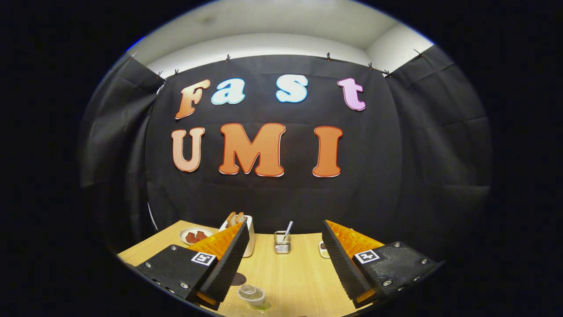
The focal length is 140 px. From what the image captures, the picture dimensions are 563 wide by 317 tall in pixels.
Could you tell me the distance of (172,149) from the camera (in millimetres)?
775

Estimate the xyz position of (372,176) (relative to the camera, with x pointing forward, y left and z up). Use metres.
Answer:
(0.738, -0.514, -0.084)

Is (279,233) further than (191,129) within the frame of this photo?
No

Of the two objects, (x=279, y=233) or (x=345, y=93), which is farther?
(x=345, y=93)

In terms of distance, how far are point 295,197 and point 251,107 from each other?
0.63 m

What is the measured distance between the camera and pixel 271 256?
0.52 meters

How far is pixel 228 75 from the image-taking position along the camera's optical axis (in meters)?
0.76

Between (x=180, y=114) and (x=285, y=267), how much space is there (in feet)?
3.96

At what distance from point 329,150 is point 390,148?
43.5 cm

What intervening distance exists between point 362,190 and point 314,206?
29.9cm

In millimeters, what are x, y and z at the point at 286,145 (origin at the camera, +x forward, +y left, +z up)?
(742, -5, 114)

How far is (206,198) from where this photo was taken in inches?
30.13

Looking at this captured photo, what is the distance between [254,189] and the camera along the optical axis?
745 mm

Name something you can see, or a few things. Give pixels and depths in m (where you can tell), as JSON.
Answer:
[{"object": "mesh holder", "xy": [282, 242]}, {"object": "plate", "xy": [195, 235], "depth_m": 0.577}]

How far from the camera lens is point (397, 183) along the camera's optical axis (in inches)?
28.77

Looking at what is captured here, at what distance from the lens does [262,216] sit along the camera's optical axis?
2.444ft

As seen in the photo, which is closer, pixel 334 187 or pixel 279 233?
pixel 279 233

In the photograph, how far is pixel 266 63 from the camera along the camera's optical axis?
0.76 metres
